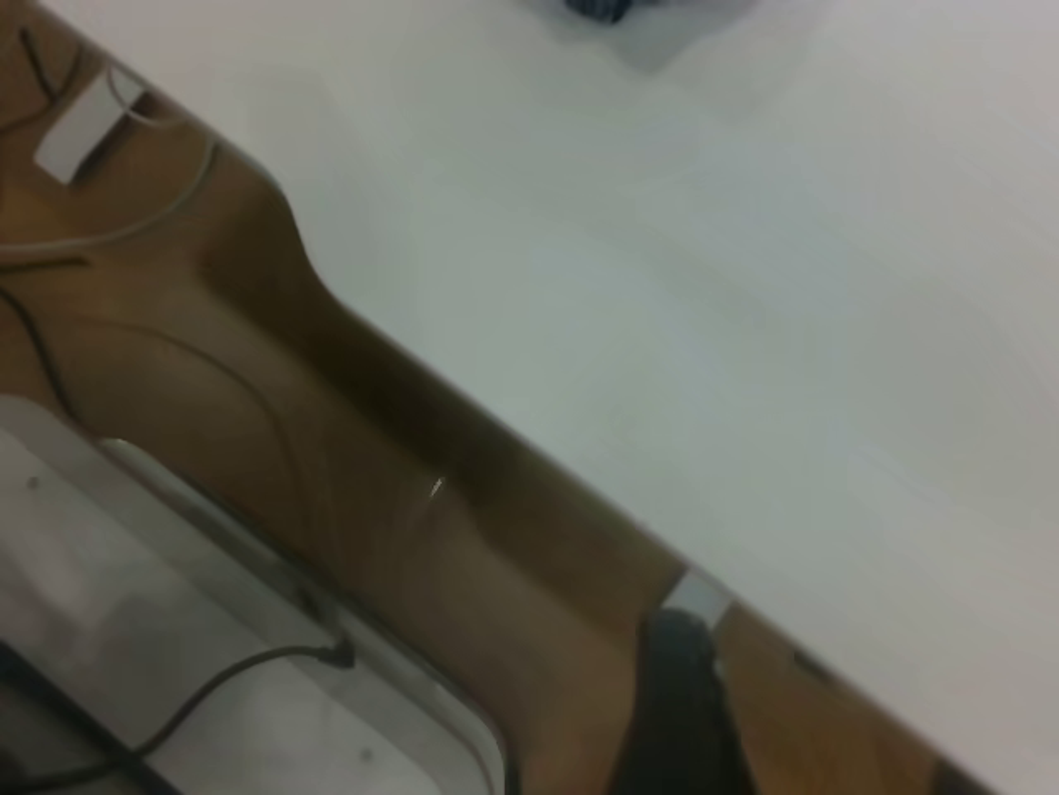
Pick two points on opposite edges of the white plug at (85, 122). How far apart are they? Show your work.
True span ~ 6.5 cm
Edge pixels: (69, 107), (106, 140)
Span in pixels = sqrt((106 - 69)**2 + (140 - 107)**2) = 50 px
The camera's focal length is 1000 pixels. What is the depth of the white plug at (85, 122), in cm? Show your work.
Depth = focal length * true span / span in pixels = 1000 * 6.5 / 50 = 130.0 cm
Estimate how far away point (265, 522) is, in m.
1.188
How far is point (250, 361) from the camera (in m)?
1.222
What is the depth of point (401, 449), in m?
1.197
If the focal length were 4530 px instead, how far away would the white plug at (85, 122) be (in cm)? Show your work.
Depth = focal length * true span / span in pixels = 4530 * 6.5 / 50 = 588.9 cm
